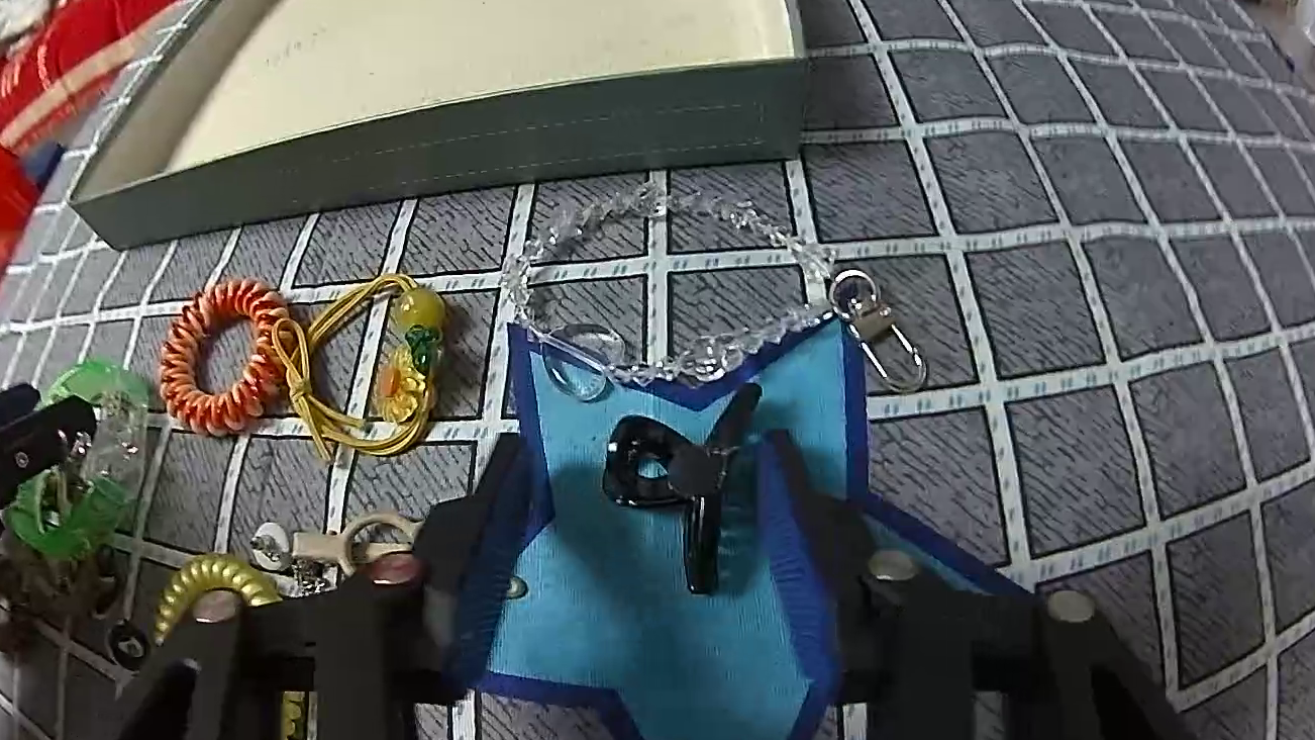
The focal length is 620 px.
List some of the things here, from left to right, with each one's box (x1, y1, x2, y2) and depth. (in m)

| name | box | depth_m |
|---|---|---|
| yellow coil hair tie | [153, 553, 280, 645] | 0.121 |
| orange coil hair tie | [159, 279, 288, 436] | 0.149 |
| metal keychain | [250, 511, 420, 578] | 0.124 |
| yellow coil hair tie | [273, 274, 445, 463] | 0.142 |
| clear bead strap | [501, 181, 833, 385] | 0.143 |
| black hair clip | [603, 382, 762, 594] | 0.123 |
| metal keychain | [827, 268, 928, 393] | 0.146 |

